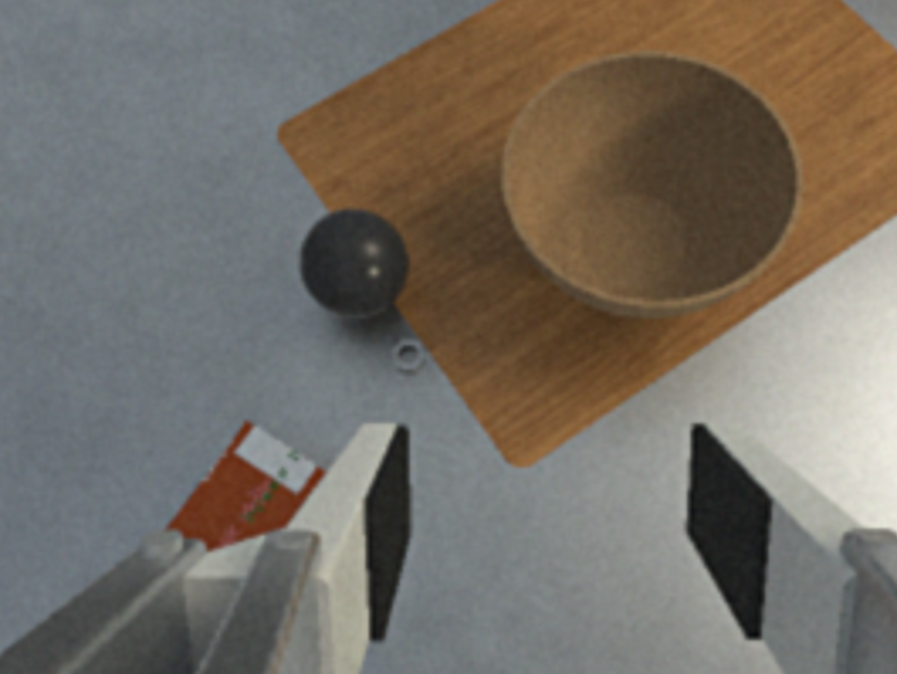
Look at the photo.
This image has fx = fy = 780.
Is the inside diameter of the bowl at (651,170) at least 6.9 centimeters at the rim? yes
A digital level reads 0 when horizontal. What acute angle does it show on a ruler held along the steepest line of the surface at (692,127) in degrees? 59
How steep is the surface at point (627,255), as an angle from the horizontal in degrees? 0
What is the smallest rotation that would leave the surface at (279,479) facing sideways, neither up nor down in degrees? 90
